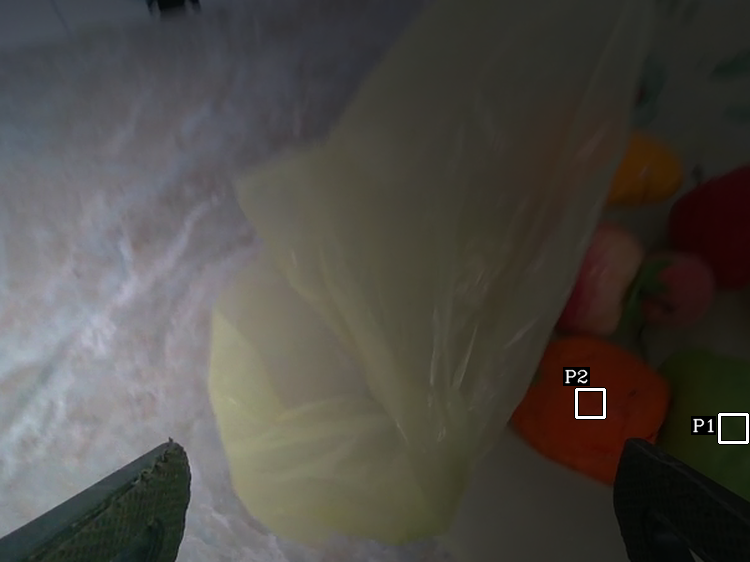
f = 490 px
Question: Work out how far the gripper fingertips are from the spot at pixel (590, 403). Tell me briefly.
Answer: 0.128 meters from the fingertips.

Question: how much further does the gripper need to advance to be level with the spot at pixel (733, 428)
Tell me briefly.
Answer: About 0.071 meters along the axis.

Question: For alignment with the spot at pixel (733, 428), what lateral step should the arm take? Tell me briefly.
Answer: Something like 0.127 meters right.

